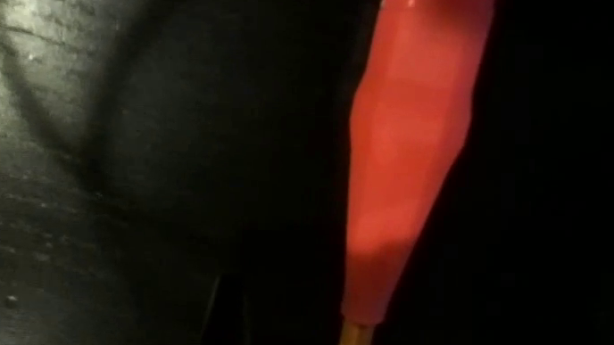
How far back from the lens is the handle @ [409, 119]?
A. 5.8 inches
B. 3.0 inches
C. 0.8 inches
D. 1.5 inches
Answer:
A. 5.8 inches
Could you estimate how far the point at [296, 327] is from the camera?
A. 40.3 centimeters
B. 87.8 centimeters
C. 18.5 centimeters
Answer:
C. 18.5 centimeters
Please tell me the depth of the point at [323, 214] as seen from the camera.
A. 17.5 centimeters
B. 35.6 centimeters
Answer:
A. 17.5 centimeters
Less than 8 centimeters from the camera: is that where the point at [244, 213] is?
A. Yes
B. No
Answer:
B. No
